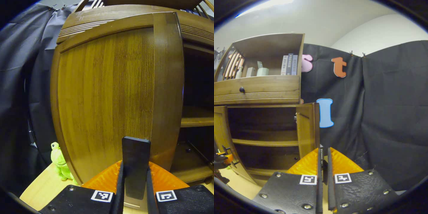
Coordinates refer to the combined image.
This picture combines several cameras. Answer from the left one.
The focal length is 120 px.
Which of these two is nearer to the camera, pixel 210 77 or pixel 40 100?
pixel 210 77

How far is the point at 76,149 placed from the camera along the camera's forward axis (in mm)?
239

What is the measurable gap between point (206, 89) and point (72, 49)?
1.633 ft

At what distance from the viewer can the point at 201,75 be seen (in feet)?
1.175

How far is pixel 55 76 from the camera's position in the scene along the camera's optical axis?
0.743 ft

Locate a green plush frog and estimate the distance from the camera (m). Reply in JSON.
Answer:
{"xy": [59, 160], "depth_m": 0.382}

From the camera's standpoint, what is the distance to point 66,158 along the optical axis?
0.279 meters

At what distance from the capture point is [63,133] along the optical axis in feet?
0.819

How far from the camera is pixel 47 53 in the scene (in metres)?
0.550

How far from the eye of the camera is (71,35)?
21.1cm

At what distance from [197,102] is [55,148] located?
0.677 m

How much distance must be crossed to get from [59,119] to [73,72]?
0.122m

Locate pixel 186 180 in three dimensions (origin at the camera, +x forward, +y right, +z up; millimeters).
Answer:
(250, 259, -306)

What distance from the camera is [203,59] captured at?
0.218m

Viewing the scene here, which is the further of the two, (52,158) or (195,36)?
(52,158)

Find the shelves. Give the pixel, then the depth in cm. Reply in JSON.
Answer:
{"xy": [207, 120], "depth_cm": 19.7}

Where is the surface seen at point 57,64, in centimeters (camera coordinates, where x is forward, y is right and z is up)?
(21.8, -11.3, 10.2)

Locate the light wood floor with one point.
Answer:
(43, 191)

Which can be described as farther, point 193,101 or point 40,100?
point 40,100

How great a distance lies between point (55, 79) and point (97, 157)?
0.201m

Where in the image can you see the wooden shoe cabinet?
[210,34]
